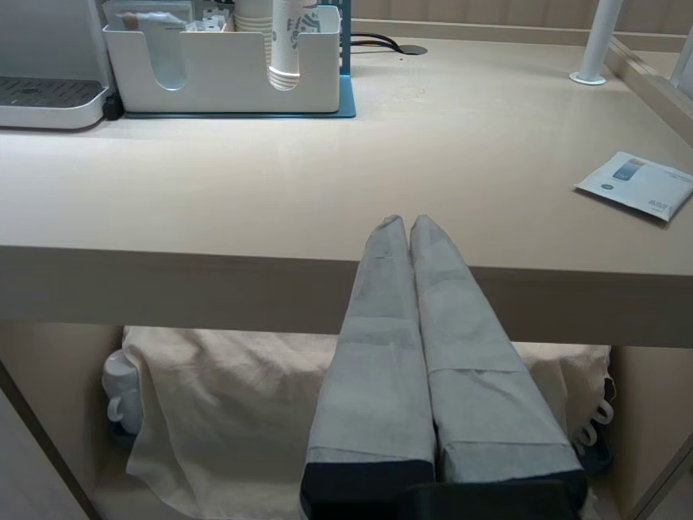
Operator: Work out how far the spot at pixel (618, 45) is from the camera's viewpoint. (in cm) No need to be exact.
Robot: 90 cm
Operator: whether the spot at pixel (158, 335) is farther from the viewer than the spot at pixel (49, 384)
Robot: Yep
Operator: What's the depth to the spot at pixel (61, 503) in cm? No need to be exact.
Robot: 77 cm
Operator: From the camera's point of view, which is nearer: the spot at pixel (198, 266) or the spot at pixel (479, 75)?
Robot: The spot at pixel (198, 266)
